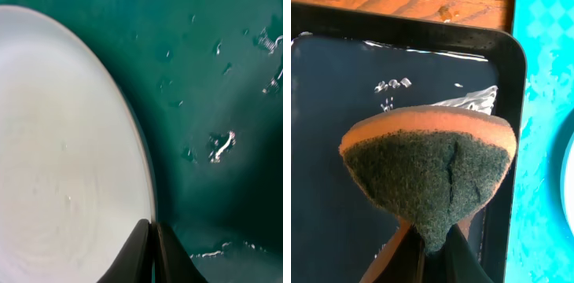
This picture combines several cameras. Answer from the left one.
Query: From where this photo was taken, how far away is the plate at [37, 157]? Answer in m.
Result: 0.148
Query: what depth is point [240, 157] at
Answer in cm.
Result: 9.8
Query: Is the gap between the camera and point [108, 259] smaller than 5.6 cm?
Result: no
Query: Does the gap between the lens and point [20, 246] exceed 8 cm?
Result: yes
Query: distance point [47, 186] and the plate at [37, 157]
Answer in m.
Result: 0.018
